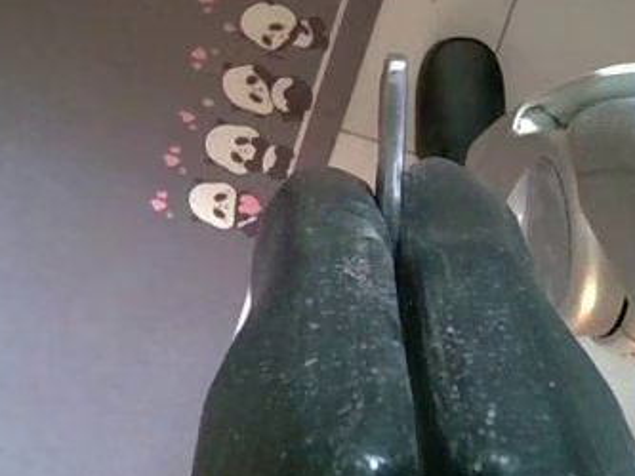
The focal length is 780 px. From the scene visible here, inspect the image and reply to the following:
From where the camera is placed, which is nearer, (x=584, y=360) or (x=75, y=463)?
(x=584, y=360)

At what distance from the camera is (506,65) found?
2.024 feet

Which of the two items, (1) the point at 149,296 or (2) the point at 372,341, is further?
(1) the point at 149,296

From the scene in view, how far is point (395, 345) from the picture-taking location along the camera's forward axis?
0.205ft

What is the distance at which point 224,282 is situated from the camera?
667 mm

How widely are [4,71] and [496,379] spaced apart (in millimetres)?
650

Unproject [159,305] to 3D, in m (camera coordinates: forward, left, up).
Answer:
(0.674, 0.137, -0.058)

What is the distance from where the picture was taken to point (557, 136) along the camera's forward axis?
0.277 meters

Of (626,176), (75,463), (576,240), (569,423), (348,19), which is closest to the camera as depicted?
(569,423)

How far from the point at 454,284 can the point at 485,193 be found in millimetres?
19

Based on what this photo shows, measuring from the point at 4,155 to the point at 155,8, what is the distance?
0.180m

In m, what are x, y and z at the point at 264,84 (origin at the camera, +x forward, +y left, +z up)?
(0.625, 0.044, 0.126)

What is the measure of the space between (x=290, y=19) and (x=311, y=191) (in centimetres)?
55.7

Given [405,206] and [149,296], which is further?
[149,296]

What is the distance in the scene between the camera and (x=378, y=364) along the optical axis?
0.059 metres

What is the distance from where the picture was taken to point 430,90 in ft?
2.018

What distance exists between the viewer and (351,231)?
7.3cm

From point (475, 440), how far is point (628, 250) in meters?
0.185

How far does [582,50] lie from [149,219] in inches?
15.20

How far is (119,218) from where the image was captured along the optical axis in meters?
0.657

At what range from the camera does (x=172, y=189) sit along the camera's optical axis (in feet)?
2.128

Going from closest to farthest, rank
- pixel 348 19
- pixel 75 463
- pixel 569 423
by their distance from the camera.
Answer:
1. pixel 569 423
2. pixel 348 19
3. pixel 75 463

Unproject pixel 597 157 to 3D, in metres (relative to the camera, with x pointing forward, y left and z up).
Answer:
(0.241, -0.089, 0.026)
